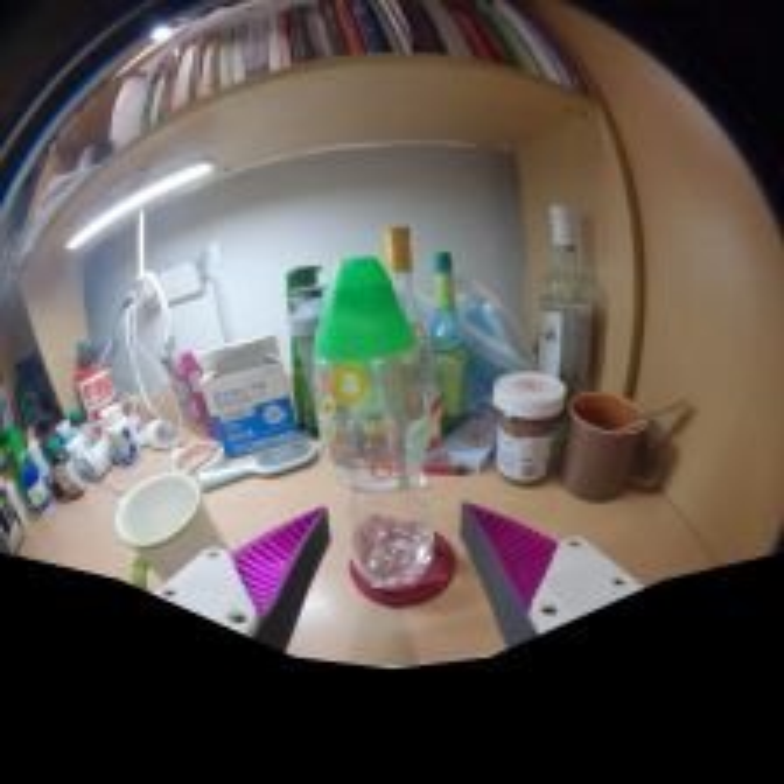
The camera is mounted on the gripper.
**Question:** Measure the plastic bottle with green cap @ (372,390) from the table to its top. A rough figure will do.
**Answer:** Approx. 0.23 m

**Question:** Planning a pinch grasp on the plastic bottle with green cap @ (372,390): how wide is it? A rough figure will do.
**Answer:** Approx. 0.06 m

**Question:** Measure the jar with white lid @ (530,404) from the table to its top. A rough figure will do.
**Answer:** Approx. 0.11 m

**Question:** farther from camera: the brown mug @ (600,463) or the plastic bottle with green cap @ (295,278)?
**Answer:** The plastic bottle with green cap

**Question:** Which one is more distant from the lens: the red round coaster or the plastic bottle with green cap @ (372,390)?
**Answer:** The red round coaster

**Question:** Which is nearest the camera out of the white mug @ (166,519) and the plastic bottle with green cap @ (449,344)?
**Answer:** The white mug

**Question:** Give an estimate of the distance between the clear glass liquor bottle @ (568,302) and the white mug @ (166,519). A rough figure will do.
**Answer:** Approx. 0.50 m

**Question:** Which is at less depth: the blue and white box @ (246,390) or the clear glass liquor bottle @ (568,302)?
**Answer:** The clear glass liquor bottle

